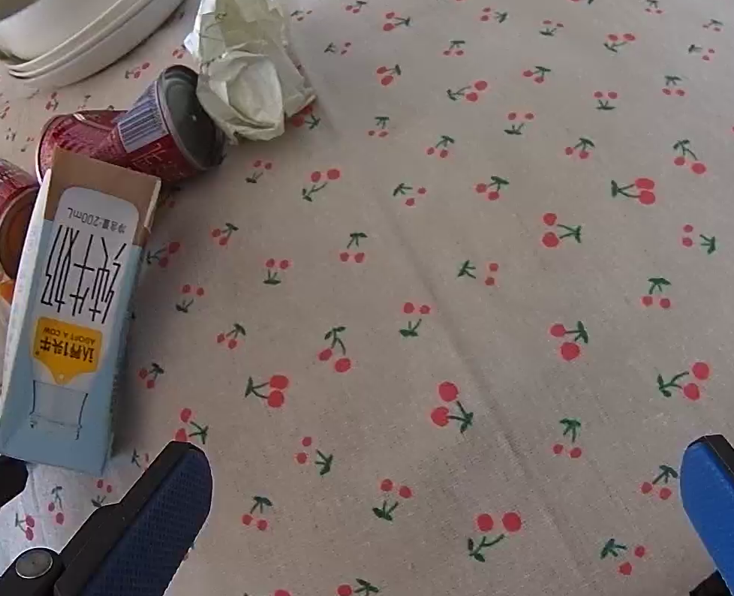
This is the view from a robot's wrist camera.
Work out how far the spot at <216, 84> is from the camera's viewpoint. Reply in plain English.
Its depth is about 8.6 in.
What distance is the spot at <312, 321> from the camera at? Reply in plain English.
Approximately 8.0 in.
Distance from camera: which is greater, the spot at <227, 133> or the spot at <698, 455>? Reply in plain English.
The spot at <227, 133>, I'd say.
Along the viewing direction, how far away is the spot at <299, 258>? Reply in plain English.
Estimated at 8.5 in.
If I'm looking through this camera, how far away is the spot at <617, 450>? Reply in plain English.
6.0 in from the camera.
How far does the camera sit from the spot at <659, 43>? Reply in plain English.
Maybe 8.4 in.
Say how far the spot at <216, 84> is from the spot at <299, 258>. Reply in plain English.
My estimate is 3.3 in.
